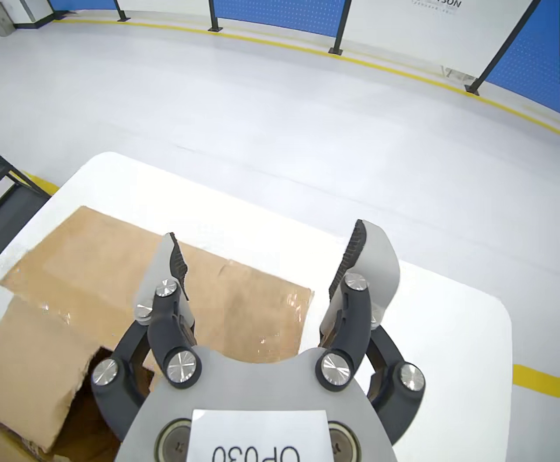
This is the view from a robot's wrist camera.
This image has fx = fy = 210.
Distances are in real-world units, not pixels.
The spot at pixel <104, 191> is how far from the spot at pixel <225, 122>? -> 130 cm
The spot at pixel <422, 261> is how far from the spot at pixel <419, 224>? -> 24 cm
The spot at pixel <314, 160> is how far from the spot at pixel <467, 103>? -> 195 cm
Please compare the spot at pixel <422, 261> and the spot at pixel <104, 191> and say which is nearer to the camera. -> the spot at pixel <104, 191>
